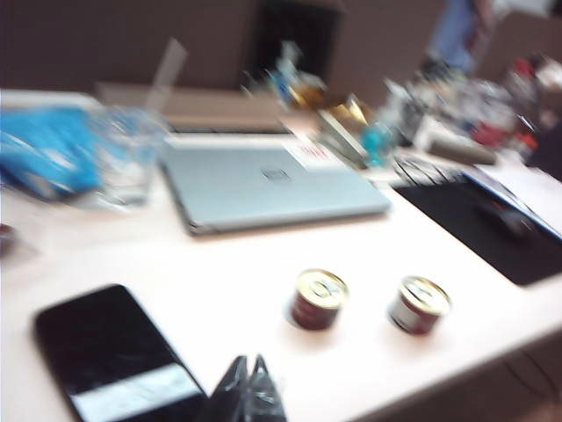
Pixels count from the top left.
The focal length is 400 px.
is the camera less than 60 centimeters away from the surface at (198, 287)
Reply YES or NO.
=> YES
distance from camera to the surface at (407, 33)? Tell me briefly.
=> Its depth is about 98 centimeters.
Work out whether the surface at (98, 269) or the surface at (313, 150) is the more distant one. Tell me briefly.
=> the surface at (313, 150)
